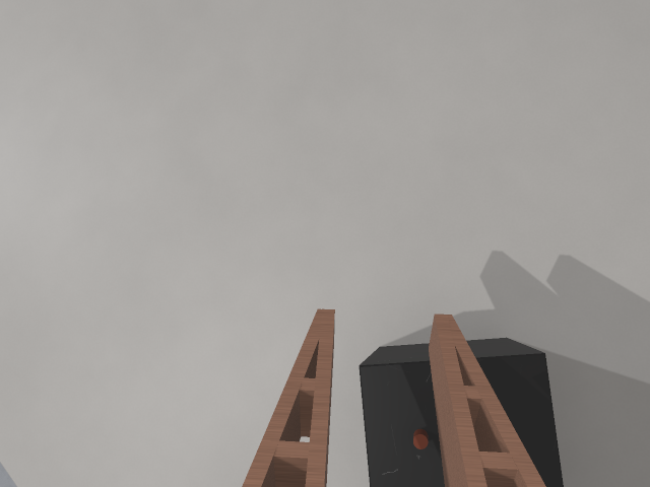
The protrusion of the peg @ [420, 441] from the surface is 7 mm.
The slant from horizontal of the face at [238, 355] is 0 deg.
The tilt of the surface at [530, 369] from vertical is 90 deg.
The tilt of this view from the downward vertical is 13 deg.
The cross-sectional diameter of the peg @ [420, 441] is 4 mm.
